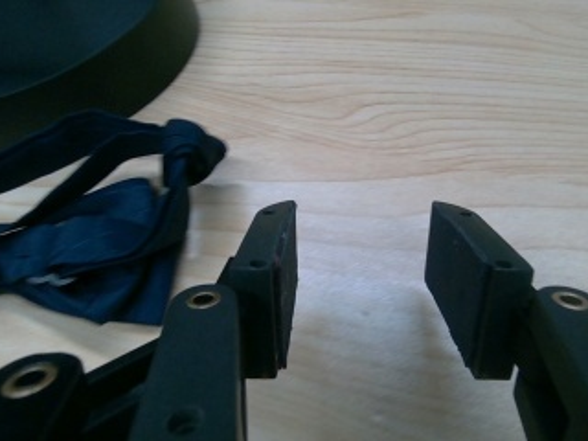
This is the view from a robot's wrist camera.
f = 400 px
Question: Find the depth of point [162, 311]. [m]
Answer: 0.124 metres.

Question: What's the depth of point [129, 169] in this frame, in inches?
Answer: Somewhere near 6.4 inches.

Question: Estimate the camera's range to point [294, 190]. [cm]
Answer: 14.6 centimetres.

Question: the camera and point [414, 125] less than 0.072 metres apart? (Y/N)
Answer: N.

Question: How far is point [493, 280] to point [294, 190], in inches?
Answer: Roughly 3.5 inches.

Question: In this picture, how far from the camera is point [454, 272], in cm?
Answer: Around 8.2 centimetres.

